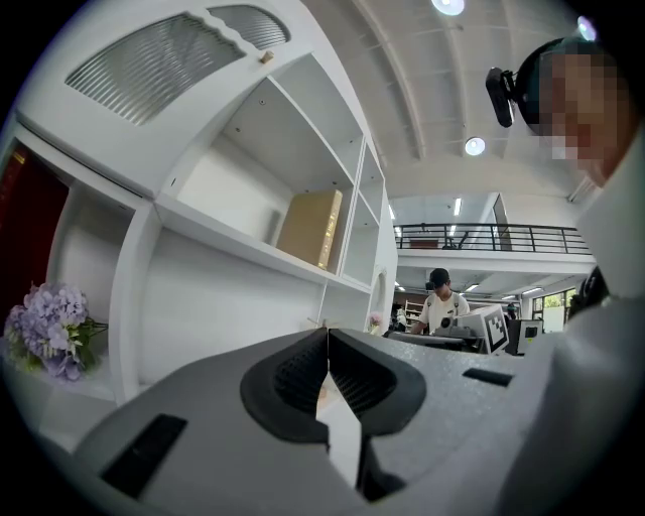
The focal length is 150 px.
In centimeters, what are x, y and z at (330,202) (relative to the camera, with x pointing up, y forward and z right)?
(14.9, 40.0, 1.7)

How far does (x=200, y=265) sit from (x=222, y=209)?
0.549 feet

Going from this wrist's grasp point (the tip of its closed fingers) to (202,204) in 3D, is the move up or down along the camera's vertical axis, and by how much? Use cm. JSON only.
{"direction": "up", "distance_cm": 19.3}

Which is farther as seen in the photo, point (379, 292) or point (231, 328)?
point (379, 292)

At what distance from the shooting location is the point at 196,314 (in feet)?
1.048

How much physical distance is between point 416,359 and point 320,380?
71 millimetres

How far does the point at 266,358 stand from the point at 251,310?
459mm

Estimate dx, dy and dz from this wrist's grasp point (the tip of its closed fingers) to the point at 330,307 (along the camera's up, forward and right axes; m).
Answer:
(-0.196, 0.604, 0.023)

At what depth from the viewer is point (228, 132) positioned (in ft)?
1.081

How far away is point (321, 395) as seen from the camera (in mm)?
525

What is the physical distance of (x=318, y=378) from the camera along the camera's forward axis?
92mm

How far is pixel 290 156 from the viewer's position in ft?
1.340

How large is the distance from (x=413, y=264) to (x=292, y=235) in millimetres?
4559

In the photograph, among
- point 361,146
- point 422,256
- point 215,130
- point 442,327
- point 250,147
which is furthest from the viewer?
point 422,256

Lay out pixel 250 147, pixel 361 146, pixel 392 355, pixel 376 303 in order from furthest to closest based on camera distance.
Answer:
pixel 376 303 > pixel 361 146 > pixel 250 147 > pixel 392 355

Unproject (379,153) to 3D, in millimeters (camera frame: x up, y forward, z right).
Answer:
(3490, 4410, 1887)

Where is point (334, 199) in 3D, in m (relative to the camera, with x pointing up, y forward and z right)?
(0.157, 0.398, 0.028)

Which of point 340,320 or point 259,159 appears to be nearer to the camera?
point 259,159

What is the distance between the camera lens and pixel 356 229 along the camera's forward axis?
76.0cm

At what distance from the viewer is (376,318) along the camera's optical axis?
3.507ft

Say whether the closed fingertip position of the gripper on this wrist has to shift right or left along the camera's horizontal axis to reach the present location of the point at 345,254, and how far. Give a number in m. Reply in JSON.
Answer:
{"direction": "right", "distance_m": 0.055}

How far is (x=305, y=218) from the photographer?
421 mm

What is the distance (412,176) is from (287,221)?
18.516 feet

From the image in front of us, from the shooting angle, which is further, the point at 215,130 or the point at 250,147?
the point at 250,147

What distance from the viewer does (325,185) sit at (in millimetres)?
511

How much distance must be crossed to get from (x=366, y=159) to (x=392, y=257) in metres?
1.516

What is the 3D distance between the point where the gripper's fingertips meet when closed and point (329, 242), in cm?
28.5
